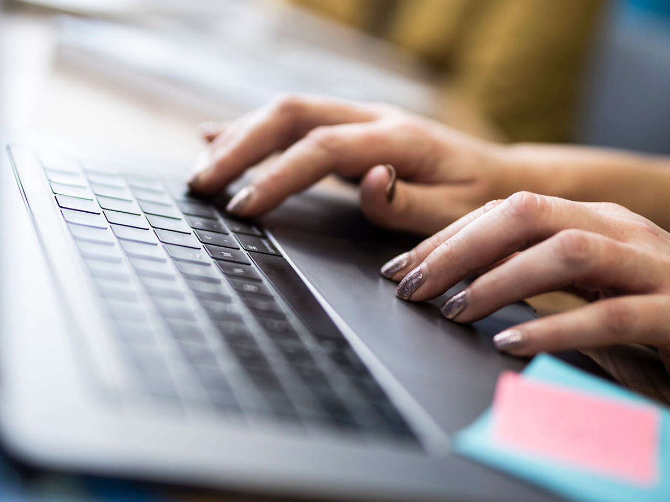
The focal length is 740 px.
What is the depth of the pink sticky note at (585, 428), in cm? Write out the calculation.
Endpoints: (491, 407), (658, 448)
Actual size ≈ 7.4 cm
Apparent size = √((658 − 491)² + (448 − 407)²) = 172 px
Depth = focal length × actual size / apparent size = 740 × 7.4 / 172 = 31.8 cm
